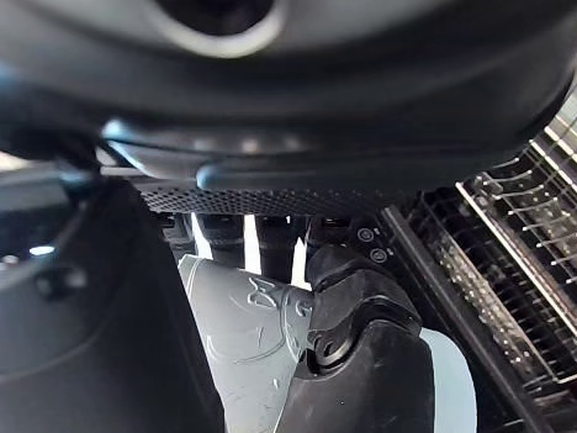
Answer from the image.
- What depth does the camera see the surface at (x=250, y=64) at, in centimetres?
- 4.7 centimetres
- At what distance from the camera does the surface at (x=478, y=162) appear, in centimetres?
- 6.5 centimetres
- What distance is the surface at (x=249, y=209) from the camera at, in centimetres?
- 8.5 centimetres
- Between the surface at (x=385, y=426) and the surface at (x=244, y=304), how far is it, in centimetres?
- 5.6 centimetres
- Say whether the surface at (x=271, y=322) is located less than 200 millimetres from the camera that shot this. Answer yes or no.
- yes
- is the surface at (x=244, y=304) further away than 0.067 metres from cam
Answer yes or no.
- yes
